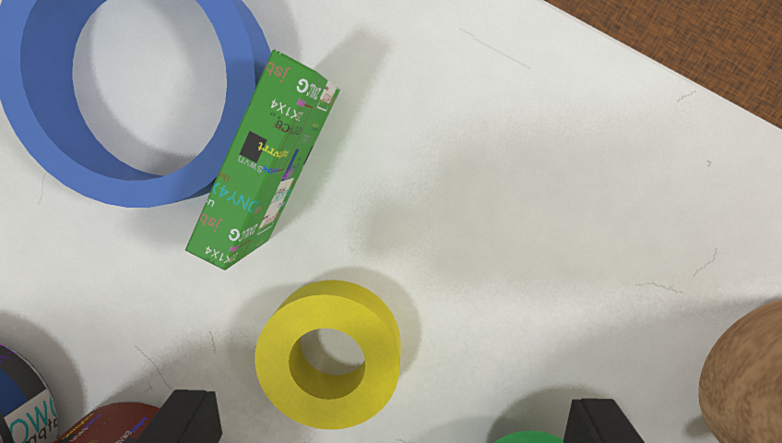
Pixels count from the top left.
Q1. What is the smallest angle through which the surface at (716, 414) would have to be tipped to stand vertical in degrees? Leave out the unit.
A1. 7

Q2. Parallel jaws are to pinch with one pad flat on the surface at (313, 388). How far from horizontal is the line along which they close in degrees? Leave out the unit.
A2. 0

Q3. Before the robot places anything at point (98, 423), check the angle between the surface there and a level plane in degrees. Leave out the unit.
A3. 90

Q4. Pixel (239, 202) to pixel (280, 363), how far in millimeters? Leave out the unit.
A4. 76

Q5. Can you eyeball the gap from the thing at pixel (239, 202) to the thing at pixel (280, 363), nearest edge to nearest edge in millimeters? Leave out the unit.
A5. 25

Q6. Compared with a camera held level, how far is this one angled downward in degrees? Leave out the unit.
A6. 79

